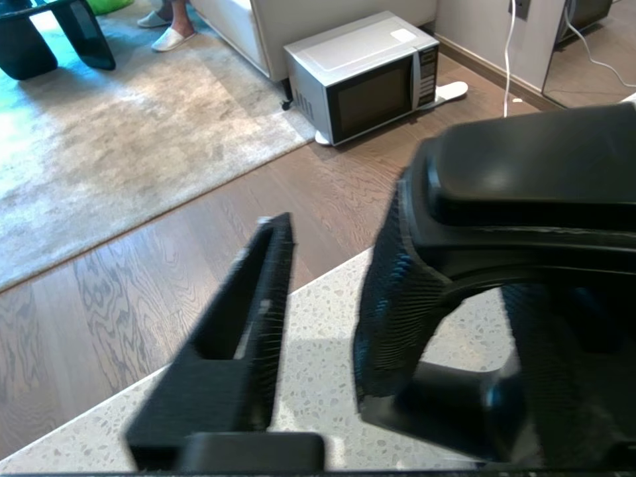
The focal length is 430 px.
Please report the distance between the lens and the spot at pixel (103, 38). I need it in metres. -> 2.264 metres.
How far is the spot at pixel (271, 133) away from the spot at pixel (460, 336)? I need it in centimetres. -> 168.2 centimetres.
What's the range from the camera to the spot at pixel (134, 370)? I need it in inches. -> 47.6 inches.
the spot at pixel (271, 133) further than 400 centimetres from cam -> No.
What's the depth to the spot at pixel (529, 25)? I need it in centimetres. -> 158.9 centimetres.
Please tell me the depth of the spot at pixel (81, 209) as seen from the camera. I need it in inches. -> 64.8 inches.
